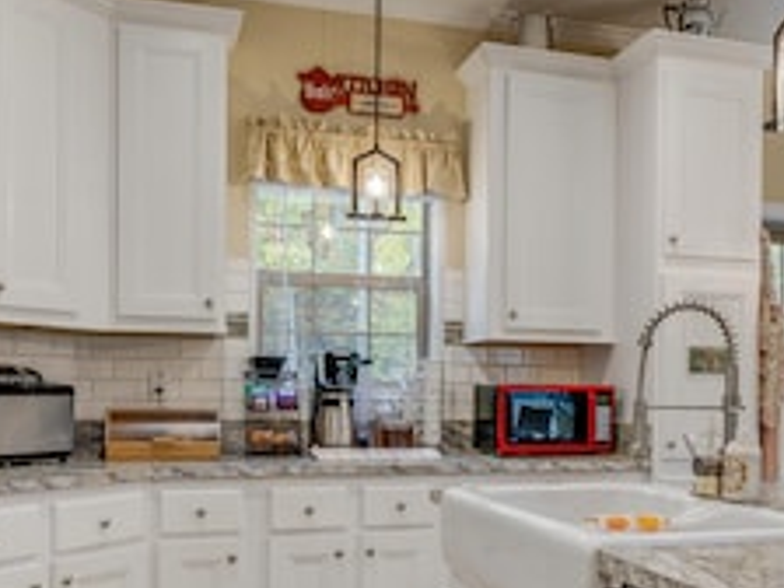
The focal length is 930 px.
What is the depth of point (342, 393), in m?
3.656
